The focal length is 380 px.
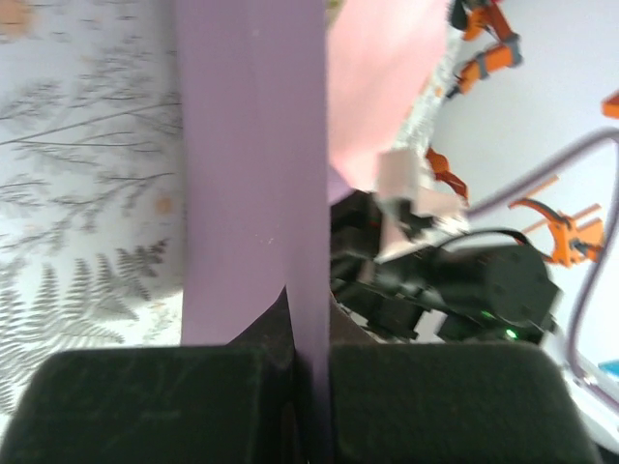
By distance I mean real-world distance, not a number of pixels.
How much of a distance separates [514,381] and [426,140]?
0.727 m

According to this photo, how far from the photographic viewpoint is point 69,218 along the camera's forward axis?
21.3 centimetres

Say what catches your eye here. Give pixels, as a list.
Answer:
- lilac sheet (252, 145)

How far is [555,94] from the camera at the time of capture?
639 mm

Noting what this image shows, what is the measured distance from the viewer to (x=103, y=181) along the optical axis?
0.726 feet

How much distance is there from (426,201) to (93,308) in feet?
0.755

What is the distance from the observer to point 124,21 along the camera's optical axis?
0.628 feet

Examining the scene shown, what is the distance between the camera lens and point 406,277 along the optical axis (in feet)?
1.023

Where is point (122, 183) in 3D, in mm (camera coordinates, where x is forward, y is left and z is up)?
(231, 112, 30)

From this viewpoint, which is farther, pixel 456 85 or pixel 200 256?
pixel 456 85

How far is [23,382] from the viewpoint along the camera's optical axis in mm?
235

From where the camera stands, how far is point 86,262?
0.235 metres

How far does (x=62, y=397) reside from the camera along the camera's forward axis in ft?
0.102

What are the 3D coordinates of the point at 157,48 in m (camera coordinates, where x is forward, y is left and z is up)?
(0.212, 0.084, 0.104)

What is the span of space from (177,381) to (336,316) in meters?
0.069

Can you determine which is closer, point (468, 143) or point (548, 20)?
point (548, 20)

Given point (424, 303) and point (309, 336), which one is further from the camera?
point (424, 303)

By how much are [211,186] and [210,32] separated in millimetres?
94
